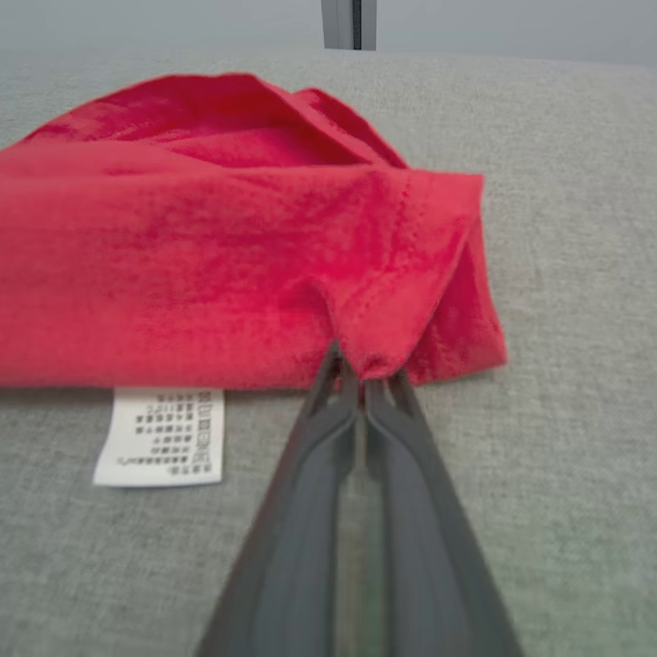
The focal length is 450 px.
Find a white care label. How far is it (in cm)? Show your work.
Position in the image: (162, 436)
Opposite edges: (106, 438), (224, 438)
Span in pixels = 224 − 106 = 118 px
Real span ≈ 2.7 cm
Distance from the camera = focal length × real span / span in pixels = 450 × 2.7 / 118 = 10.3 cm
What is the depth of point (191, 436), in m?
0.102
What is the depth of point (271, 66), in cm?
25.5
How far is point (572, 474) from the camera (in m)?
0.098
